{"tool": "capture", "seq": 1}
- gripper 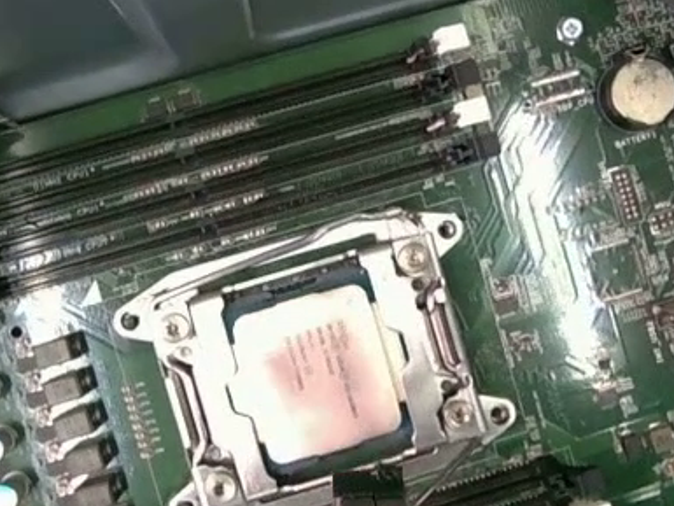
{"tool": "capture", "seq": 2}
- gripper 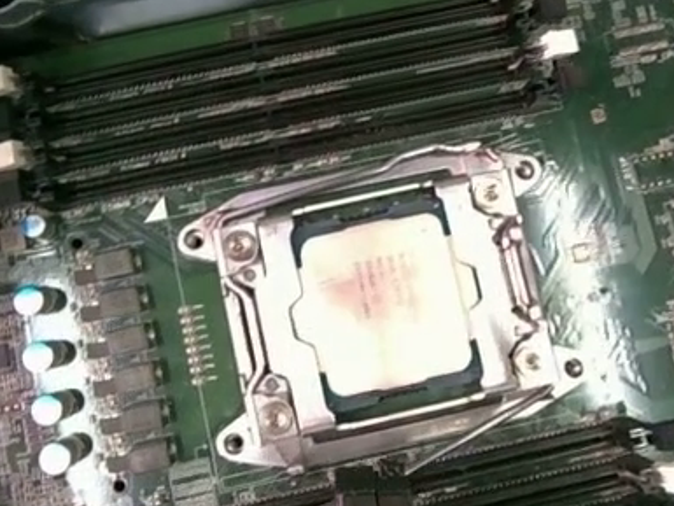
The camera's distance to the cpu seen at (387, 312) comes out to 184 millimetres.
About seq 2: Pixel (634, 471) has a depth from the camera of 183 millimetres.
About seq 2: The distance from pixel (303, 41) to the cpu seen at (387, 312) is 79 millimetres.
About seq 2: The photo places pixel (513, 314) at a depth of 187 millimetres.
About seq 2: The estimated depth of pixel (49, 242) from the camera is 190 millimetres.
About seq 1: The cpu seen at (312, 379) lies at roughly 193 millimetres from the camera.
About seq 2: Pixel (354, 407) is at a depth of 186 millimetres.
